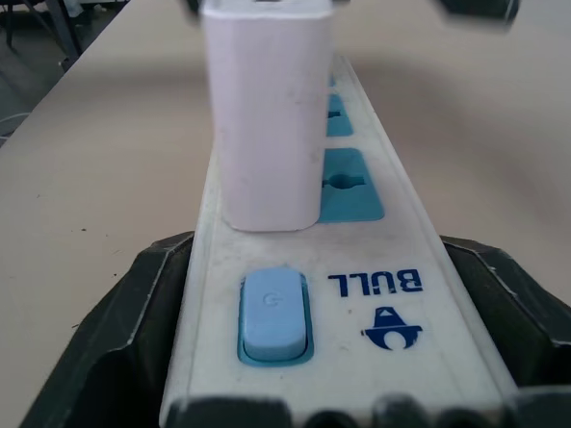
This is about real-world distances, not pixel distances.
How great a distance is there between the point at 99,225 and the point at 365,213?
10.9 cm

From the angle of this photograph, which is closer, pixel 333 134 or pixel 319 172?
pixel 319 172

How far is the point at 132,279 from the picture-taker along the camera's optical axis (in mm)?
71

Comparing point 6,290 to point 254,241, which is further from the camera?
point 6,290

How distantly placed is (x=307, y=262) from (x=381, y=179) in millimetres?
35

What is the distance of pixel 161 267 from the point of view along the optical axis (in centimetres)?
7.4

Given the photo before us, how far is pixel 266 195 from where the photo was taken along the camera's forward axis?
0.078 metres

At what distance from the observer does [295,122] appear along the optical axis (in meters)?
0.069

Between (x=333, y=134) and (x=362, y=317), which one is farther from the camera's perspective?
(x=333, y=134)

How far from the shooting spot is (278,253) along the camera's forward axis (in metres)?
0.079

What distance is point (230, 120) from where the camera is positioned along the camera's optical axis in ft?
0.225

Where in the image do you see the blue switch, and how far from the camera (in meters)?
(272, 314), 0.067 meters

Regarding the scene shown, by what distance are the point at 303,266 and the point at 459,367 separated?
0.032m

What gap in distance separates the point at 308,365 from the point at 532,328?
0.037 m

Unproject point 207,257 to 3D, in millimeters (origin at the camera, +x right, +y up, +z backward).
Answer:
(-16, -9, -78)

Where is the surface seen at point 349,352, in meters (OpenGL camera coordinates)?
(0.011, -0.024, -0.065)

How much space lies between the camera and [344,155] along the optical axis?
0.106 m

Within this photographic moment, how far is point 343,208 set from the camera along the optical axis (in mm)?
89
